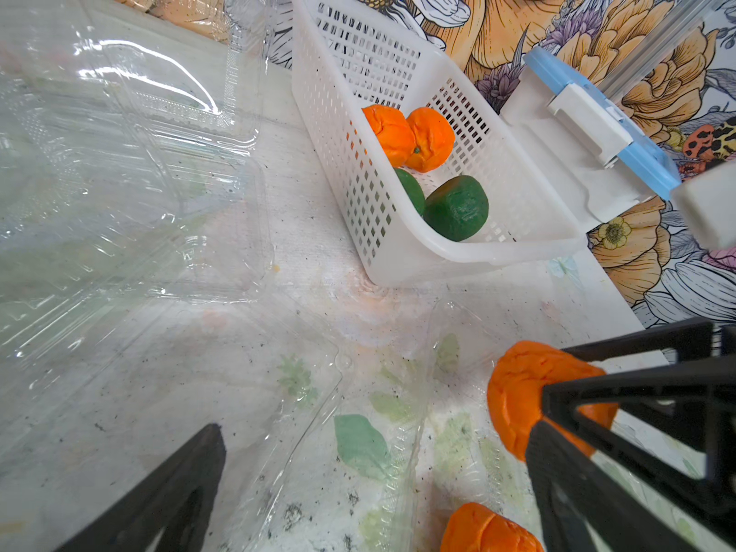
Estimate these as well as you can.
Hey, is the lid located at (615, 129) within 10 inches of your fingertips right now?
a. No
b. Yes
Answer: a. No
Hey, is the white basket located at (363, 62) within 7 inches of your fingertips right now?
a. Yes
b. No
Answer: b. No
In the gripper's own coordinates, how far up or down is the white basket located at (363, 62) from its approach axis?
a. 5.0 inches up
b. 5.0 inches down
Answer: a. 5.0 inches up
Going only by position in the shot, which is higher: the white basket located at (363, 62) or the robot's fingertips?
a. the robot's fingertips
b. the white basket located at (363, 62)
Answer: b. the white basket located at (363, 62)
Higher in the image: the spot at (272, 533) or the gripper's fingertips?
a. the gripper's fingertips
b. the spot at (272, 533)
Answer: a. the gripper's fingertips
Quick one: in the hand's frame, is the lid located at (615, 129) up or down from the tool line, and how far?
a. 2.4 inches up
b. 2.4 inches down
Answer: a. 2.4 inches up
